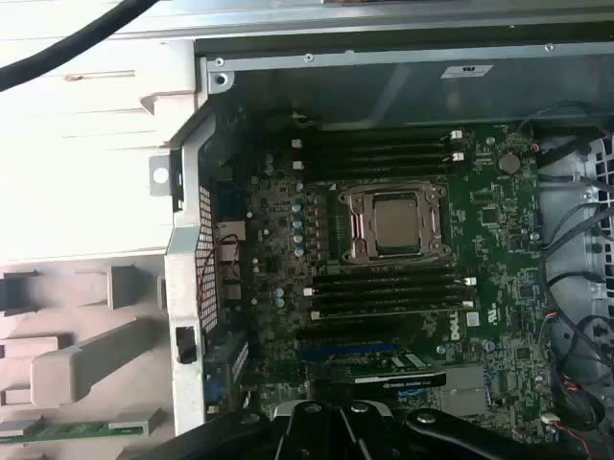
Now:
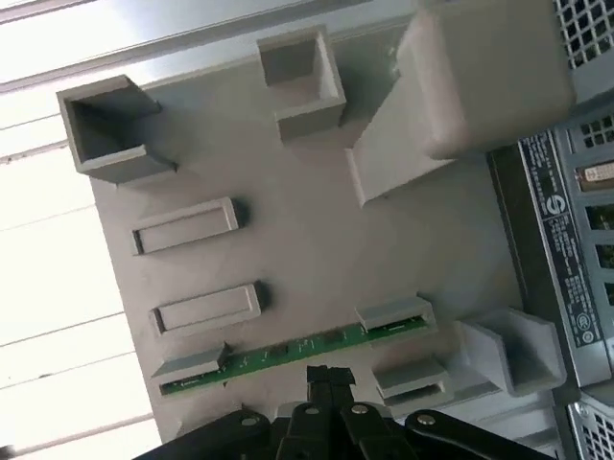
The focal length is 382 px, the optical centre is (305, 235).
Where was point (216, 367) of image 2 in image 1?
[22, 434]
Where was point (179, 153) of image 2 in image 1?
[41, 302]
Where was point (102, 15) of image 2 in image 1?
[18, 213]
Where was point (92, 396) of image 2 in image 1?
out of view
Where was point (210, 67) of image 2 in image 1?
[71, 255]
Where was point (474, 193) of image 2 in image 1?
hidden
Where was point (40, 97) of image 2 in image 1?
out of view
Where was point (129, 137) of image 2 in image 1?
[14, 288]
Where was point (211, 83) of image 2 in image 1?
[67, 267]
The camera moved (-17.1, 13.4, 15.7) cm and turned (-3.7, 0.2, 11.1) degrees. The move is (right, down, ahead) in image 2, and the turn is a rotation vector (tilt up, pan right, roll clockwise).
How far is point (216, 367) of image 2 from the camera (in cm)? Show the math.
Match in image 1: (22, 434)
Lens distortion: small
Corrected for the turn = (22, 434) rotated by (3.7, -0.2, -11.1) degrees = (70, 453)
Parallax in x = 70 - 216 = -146 px
Pixels from centre = 70 - 305 = -235 px
Depth = (focal length * move right - pixels from centre * move ahead) / parallax = (382 * (-17.1) - (-235) * 15.7) / (-146) = (-6532.2 - (-3689.5)) / (-146) = -2842.7 / (-146) = 19.5 cm
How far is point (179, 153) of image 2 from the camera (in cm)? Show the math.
Match in image 1: (41, 302)
Lens distortion: small
Corrected for the turn = (41, 302) rotated by (3.7, -0.2, -11.1) degrees = (58, 326)
Parallax in y = 326 - 153 = 173 px
Pixels from centre = 326 - 235 = 91 px
Depth = (focal length * move down - pixels from centre * move ahead) / parallax = (382 * 13.4 - 91 * 15.7) / 173 = (5118.8 - 1428.7) / 173 = 3690.1 / 173 = 21.3 cm
